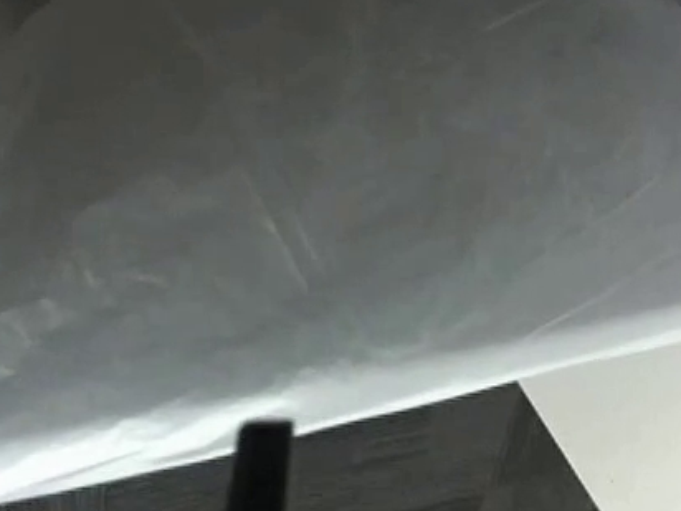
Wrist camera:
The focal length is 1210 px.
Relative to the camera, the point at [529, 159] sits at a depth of 43.8 cm.
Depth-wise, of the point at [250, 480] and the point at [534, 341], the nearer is the point at [250, 480].
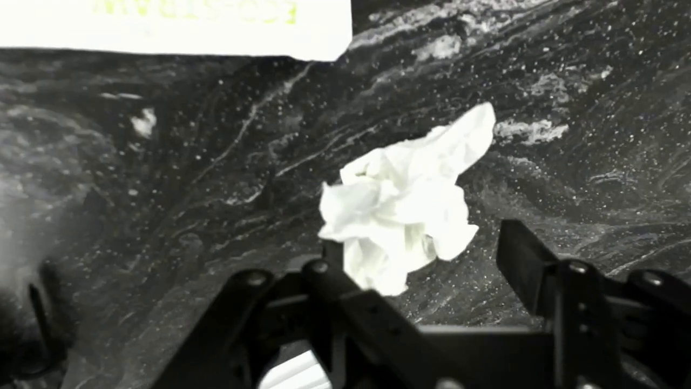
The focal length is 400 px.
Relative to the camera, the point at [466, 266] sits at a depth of 24.9 cm.
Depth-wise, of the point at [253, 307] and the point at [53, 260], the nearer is the point at [253, 307].
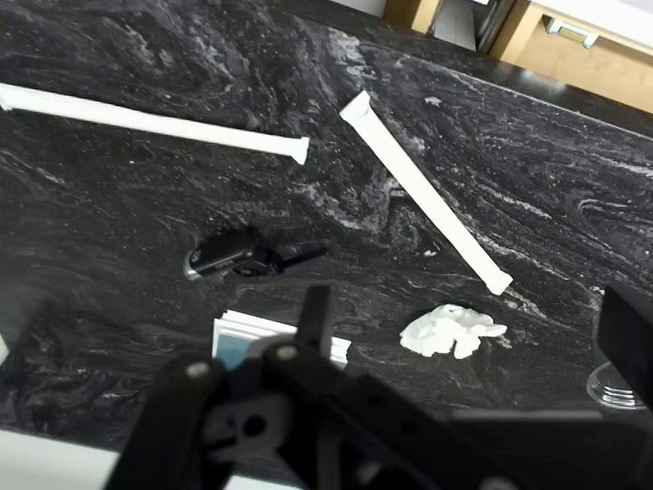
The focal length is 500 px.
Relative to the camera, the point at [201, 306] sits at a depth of 59.5 cm.
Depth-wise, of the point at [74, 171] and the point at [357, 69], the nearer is the point at [357, 69].
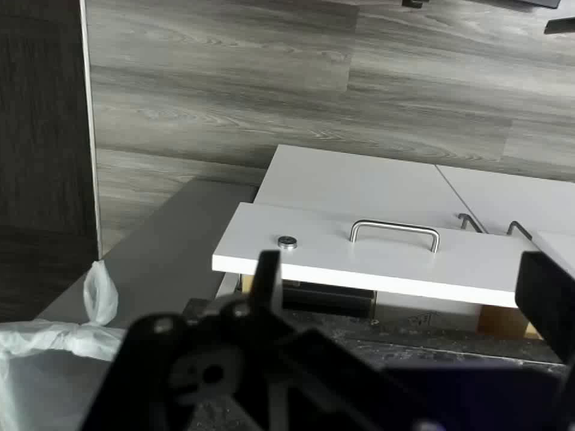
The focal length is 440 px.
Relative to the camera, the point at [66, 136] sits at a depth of 134.4 cm.
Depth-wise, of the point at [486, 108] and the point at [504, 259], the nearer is the point at [504, 259].
